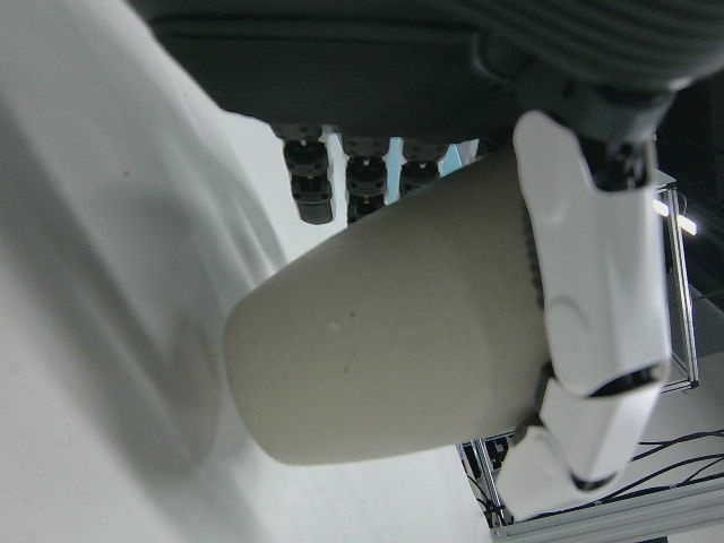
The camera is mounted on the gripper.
Query: Compare the depth of the spot at column 337, row 319 and the spot at column 494, row 55; which is closer to the camera?
Result: The spot at column 494, row 55.
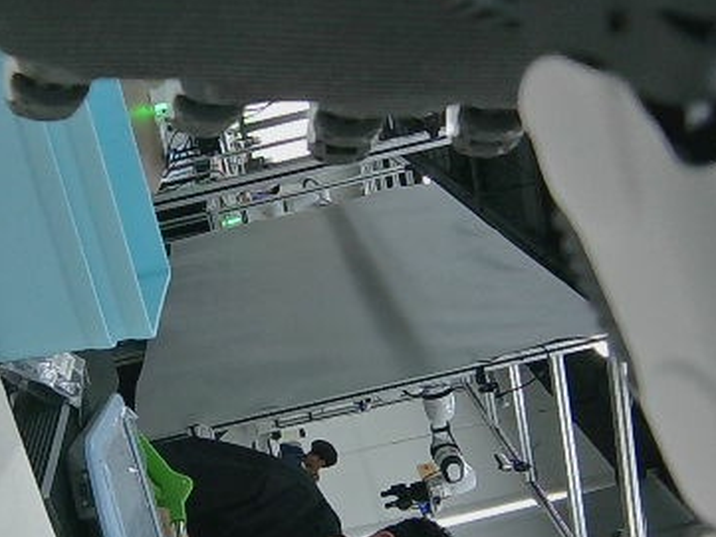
Query: Compare the depth of the spot at column 86, row 320 and the spot at column 578, row 56; which is closer to the camera?
Result: The spot at column 578, row 56.
